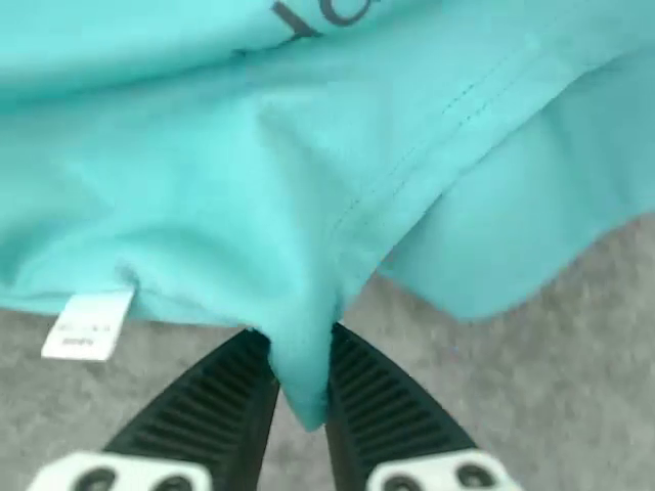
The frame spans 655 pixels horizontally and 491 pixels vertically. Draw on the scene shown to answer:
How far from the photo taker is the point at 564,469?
0.686ft

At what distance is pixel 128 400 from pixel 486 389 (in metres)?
0.144

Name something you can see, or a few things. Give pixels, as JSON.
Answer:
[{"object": "small white label", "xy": [89, 324]}]

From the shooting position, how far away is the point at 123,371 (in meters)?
0.178

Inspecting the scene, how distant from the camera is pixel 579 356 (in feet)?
0.614

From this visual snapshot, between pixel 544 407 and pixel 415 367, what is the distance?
0.061 m

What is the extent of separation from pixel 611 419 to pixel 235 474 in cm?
18.5

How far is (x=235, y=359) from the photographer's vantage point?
0.351 feet

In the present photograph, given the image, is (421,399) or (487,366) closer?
(421,399)

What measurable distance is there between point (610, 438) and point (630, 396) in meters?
0.023

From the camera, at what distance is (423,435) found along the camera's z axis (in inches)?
3.36

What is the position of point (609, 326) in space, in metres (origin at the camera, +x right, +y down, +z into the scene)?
(0.107, 0.032, 0.183)

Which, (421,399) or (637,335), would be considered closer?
(421,399)

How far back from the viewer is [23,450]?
0.623 feet

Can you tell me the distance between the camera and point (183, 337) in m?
0.174

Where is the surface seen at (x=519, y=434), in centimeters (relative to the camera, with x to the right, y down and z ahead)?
(7.9, 8.1, 20.0)

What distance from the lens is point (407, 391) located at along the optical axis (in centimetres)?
9.7

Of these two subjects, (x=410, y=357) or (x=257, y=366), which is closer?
(x=257, y=366)
